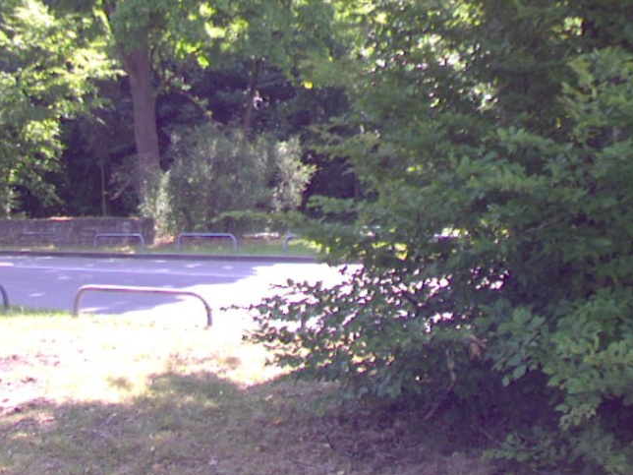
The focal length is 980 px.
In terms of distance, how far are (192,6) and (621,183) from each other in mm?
20967

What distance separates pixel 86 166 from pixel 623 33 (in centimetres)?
4376

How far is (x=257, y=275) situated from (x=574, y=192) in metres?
12.8

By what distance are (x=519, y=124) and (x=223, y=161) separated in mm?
20985

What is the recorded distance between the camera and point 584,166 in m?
4.93

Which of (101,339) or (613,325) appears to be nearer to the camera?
(613,325)

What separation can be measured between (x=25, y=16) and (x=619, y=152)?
30.0m

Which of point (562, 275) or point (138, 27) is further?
point (138, 27)

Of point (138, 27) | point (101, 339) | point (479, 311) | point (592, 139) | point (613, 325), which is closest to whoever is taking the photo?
point (613, 325)

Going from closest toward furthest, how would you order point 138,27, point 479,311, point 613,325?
point 613,325
point 479,311
point 138,27

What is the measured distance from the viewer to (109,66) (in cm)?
3195

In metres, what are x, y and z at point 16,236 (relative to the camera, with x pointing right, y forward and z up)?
(-8.52, 27.03, 0.02)

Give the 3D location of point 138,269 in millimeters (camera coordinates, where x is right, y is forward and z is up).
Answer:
(-3484, 18827, -607)

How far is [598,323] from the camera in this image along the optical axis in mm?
3898

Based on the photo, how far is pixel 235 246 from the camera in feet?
82.6

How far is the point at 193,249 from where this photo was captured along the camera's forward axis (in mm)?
24496

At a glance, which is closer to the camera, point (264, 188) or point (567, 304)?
point (567, 304)

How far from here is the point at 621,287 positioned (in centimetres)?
439

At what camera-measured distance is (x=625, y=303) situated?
4.86 m

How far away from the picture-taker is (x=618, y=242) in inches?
164

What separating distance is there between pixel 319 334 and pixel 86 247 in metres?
17.4

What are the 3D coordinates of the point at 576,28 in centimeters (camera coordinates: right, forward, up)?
(125, 493, 99)

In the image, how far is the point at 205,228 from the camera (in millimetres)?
26074
